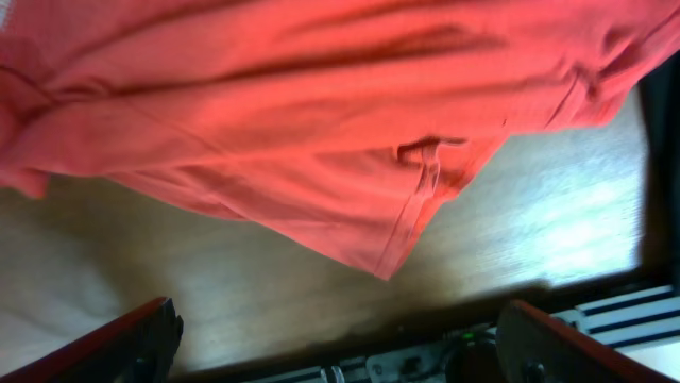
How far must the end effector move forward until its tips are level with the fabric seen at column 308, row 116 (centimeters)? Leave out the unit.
22.8
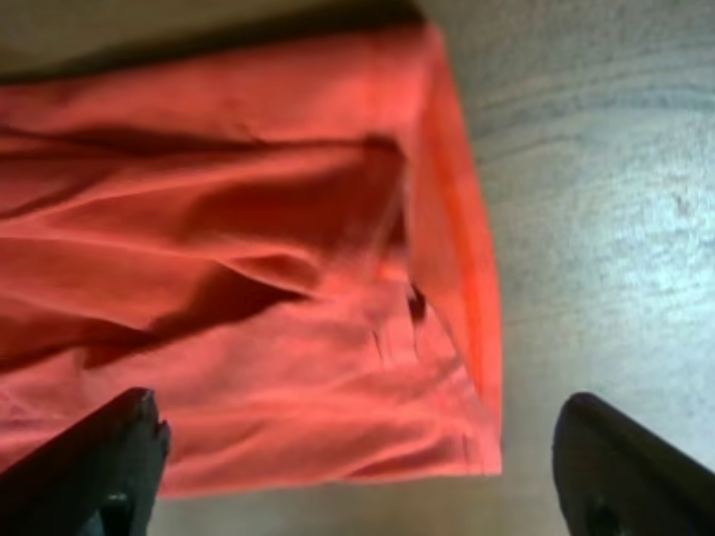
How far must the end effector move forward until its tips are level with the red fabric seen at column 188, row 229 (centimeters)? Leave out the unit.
11.5
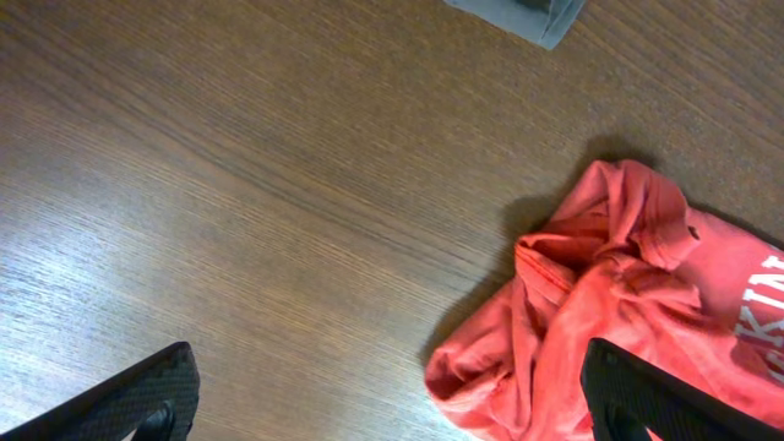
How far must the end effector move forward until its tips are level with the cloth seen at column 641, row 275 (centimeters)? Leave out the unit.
12.3
